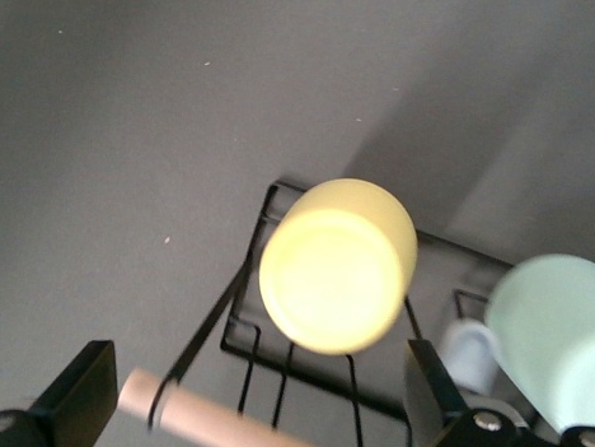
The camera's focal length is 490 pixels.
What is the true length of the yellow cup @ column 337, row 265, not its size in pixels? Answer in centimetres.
close to 7.6 centimetres

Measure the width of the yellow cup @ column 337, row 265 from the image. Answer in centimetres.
5.4 centimetres

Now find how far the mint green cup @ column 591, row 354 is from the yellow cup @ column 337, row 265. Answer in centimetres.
Approximately 10.0 centimetres.

